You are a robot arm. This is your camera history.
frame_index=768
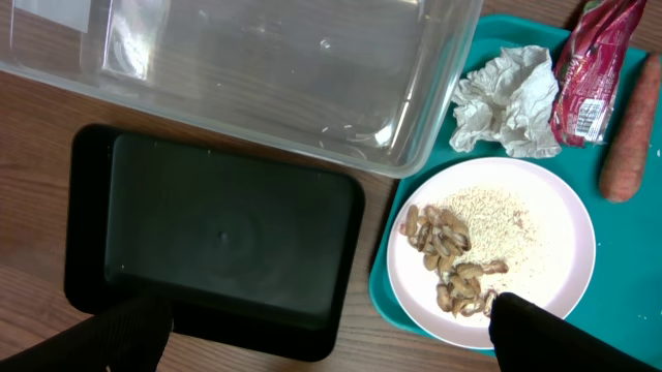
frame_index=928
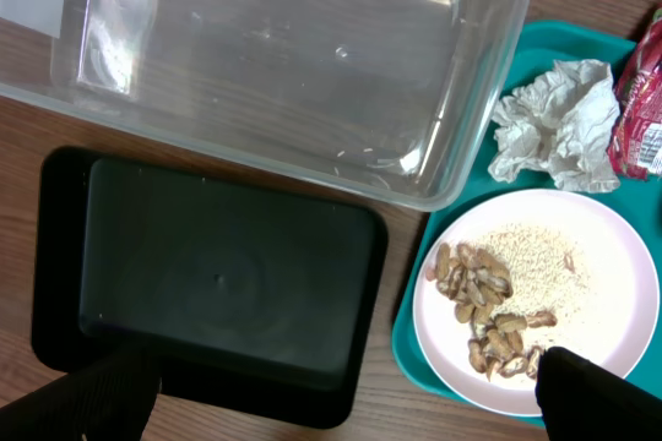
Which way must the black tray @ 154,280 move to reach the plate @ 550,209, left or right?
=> right
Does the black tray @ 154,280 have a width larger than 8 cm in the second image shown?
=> Yes.
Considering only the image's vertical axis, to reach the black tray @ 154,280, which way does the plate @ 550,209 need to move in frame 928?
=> down
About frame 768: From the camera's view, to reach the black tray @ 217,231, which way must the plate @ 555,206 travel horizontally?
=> left
